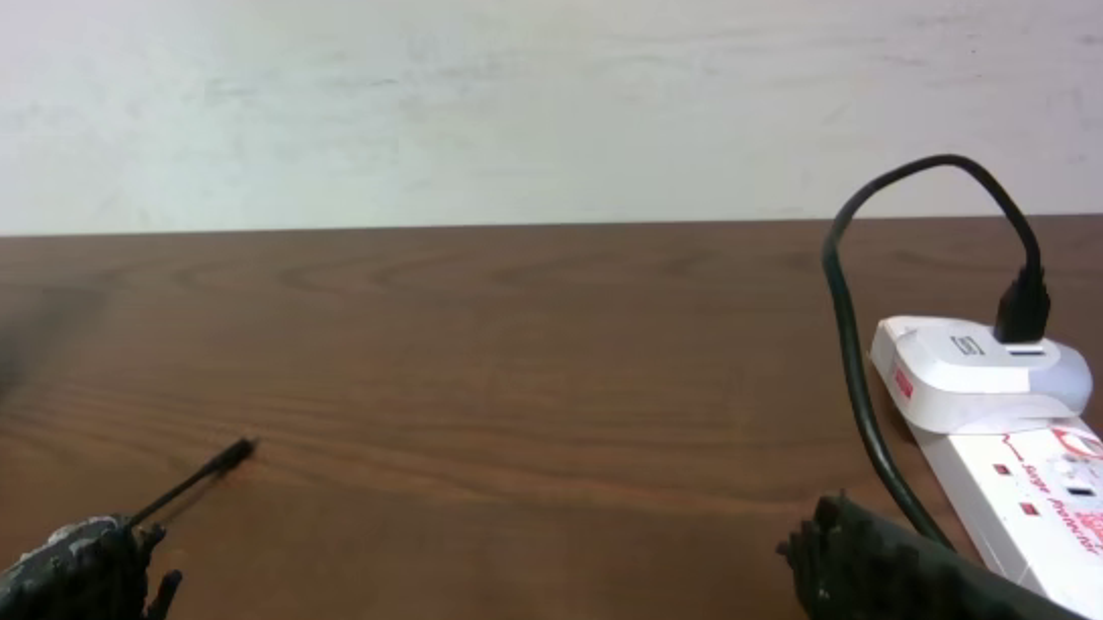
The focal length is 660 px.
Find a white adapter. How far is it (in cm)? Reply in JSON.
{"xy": [992, 396], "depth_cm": 28.9}
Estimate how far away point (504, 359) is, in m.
0.43
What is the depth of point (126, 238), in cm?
72.0
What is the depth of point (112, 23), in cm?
59.9
